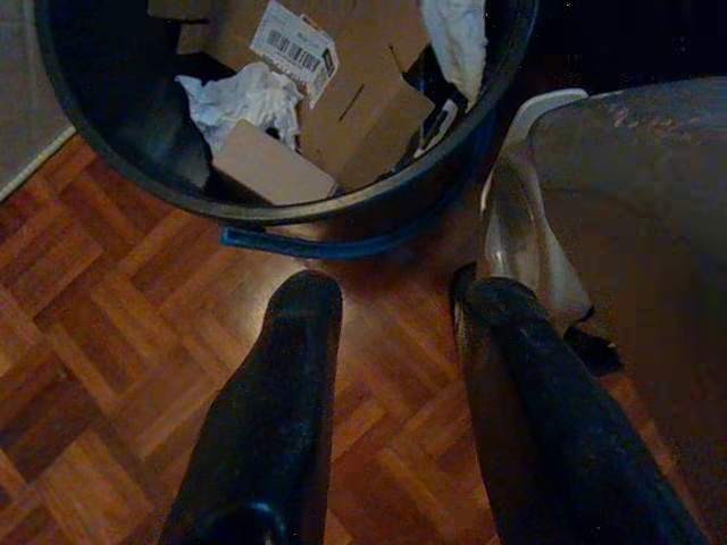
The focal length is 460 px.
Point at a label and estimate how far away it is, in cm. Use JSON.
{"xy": [293, 43], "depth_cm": 36.6}
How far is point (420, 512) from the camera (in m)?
0.470
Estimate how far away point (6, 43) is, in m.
0.407
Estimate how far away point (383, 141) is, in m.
0.310
